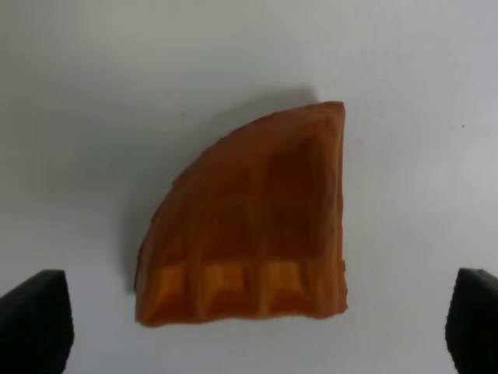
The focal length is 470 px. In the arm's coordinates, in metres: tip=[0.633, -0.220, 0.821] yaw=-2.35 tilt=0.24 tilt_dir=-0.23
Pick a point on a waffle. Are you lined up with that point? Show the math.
Waffle: at (249, 226)
Where the gripper would land: (269, 247)
Error right in the image ≈ -0.007 m
Error up in the image ≈ 0.007 m
Image right, in the arm's axes = (cos(yaw), sin(yaw)) = (cos(-2.35), sin(-2.35)) = (-0.703, -0.711)
Image up, in the arm's axes = (-sin(yaw), cos(yaw)) = (0.711, -0.703)
Move = error right · image right + error up · image up = -0.007 · (-0.703, -0.711) + 0.007 · (0.711, -0.703) = (0.010, 0.000) m
Target = tip + move = (0.633, -0.220) + (0.010, 0.000) = (0.643, -0.220) m
Distance to move = √(0.010² + 0.000²) = 0.010 m
Lined up (within 0.02 m)? 0.010 < 0.02, so yes
